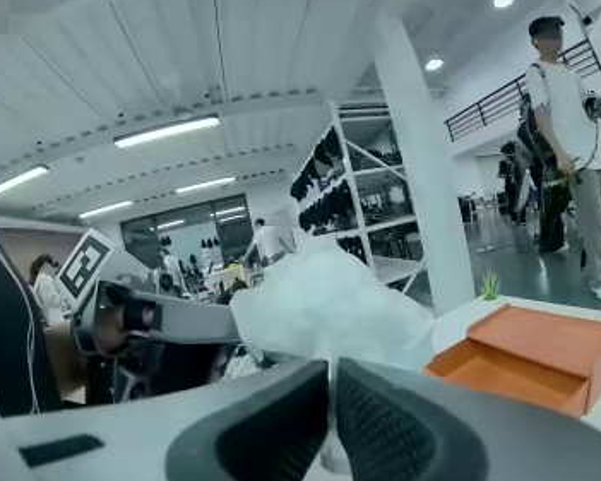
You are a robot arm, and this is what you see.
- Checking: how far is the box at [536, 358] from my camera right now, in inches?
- ~10.5 in
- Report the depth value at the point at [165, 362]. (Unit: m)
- ~0.206 m
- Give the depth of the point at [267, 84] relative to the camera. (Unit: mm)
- ~2710 mm
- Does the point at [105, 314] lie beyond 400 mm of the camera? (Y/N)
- N
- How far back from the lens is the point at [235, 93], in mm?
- ~2732 mm
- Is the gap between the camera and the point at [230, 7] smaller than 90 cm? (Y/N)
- N
